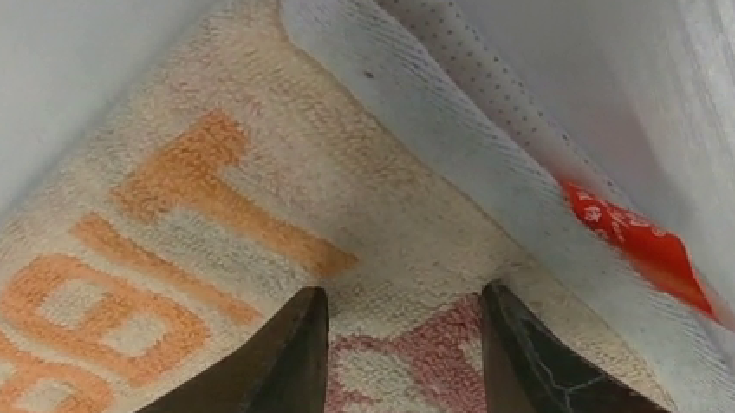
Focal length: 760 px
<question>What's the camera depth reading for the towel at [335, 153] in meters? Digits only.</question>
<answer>0.139</answer>
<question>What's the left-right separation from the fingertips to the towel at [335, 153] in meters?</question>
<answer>0.012 left</answer>
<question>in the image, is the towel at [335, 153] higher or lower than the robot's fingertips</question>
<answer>higher</answer>
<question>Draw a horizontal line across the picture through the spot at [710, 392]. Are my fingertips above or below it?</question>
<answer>above</answer>
